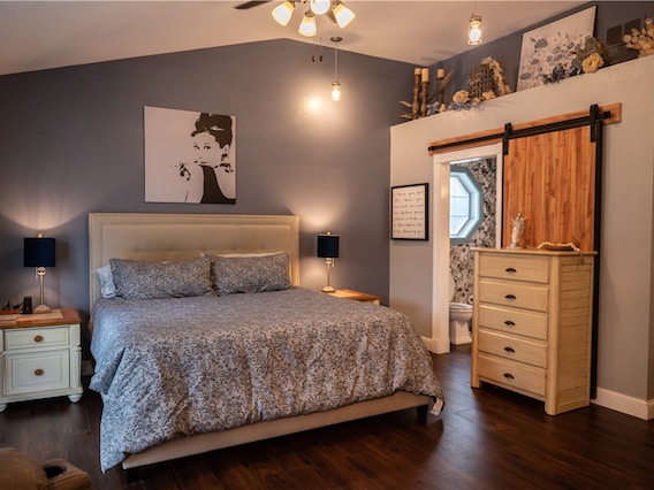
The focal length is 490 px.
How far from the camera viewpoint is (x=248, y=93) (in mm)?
4781

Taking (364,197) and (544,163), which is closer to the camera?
(544,163)

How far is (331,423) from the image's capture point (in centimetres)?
295

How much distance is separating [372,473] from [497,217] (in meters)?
2.59

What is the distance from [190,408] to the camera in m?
2.49

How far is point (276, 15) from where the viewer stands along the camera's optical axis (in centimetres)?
298

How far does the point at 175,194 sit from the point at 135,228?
47 centimetres

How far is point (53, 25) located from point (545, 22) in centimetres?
387

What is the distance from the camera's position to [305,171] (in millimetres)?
5121

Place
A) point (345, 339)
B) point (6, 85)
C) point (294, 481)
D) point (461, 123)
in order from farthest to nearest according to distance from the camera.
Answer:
point (461, 123) > point (6, 85) > point (345, 339) > point (294, 481)

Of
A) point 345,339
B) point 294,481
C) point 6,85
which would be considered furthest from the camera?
point 6,85

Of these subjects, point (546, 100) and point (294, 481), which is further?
point (546, 100)

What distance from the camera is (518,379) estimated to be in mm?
3635

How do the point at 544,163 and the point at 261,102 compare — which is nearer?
the point at 544,163

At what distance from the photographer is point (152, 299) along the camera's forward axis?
3.75m

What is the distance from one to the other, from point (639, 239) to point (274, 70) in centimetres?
349

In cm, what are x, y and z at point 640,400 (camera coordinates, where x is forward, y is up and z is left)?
(335, -104, -208)

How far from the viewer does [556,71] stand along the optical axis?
384 cm

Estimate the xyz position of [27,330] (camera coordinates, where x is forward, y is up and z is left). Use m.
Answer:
(3.37, -0.59, 2.08)

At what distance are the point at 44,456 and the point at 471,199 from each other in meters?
5.27

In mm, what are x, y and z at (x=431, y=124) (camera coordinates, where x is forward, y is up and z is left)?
(5032, 1218, -1053)

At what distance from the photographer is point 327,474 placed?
8.27 feet

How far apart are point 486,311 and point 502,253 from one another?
473 millimetres
